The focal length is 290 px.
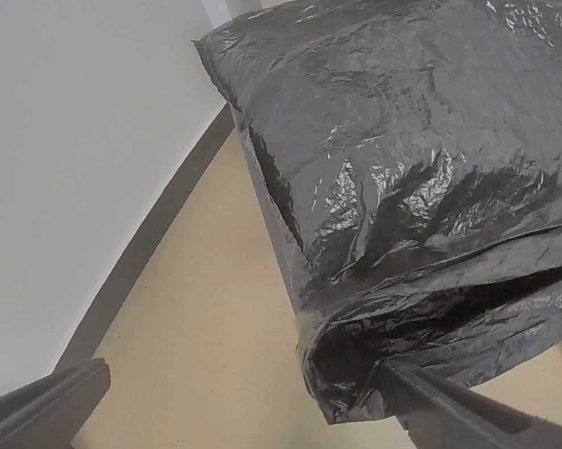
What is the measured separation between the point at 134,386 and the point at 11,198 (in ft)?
1.581

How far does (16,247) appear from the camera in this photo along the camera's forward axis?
0.431 metres

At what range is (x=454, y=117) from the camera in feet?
0.467

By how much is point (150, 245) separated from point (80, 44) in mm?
533

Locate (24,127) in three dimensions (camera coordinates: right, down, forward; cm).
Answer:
(-45.8, -17.8, 39.2)

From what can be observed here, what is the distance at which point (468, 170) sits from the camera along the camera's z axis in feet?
0.425

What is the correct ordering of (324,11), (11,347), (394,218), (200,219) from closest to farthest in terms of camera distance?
(394,218)
(324,11)
(11,347)
(200,219)

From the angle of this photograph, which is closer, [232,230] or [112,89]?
[112,89]

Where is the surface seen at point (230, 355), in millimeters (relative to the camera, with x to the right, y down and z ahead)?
(-98, 271, 570)

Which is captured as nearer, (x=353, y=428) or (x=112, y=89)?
(x=353, y=428)

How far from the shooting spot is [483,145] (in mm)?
135

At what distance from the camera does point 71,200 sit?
527 millimetres

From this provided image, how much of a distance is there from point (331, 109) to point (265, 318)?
515 mm

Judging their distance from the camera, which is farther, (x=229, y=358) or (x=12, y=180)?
(x=229, y=358)

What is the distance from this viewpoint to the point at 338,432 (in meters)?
0.459

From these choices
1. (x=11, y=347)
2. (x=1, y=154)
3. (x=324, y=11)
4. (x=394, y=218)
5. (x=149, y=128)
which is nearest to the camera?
(x=394, y=218)

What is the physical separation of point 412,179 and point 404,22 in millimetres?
129

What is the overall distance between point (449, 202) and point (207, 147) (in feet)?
2.764

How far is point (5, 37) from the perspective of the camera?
306 mm

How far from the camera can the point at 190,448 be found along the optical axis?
1.571 feet

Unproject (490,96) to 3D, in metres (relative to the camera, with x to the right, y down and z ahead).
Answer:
(0.126, -0.074, 0.149)

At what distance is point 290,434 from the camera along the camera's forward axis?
471 millimetres

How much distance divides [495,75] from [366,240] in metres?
0.143
